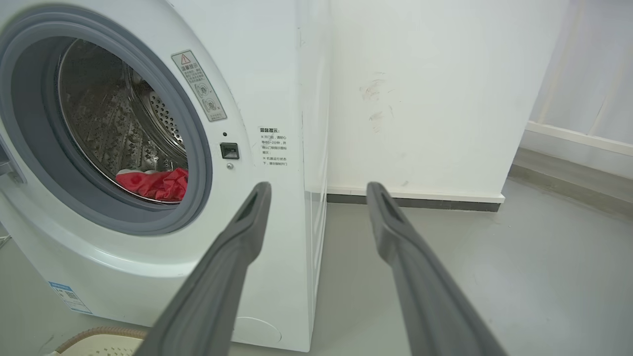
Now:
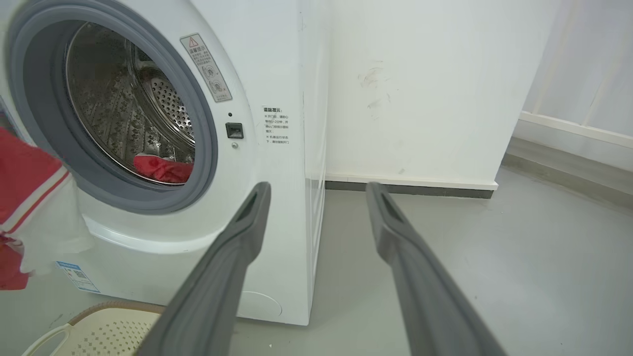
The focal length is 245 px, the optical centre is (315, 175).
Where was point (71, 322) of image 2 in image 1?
[59, 350]
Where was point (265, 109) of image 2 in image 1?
[261, 129]
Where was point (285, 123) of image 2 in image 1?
[282, 144]
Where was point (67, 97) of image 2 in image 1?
[59, 113]
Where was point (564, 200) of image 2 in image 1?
[573, 213]
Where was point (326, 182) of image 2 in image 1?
[328, 195]
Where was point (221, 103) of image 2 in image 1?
[215, 122]
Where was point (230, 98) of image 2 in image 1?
[225, 117]
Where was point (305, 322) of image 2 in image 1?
[307, 349]
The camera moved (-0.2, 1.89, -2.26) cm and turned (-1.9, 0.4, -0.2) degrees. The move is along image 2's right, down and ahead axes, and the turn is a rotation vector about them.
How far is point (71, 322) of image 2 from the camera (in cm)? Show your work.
In image 1: (59, 350)
Lens distortion: too large to triangulate
Depth ≈ 42.3 cm
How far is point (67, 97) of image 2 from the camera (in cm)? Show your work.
In image 1: (59, 113)
Lens distortion: too large to triangulate
Depth ≈ 43.6 cm
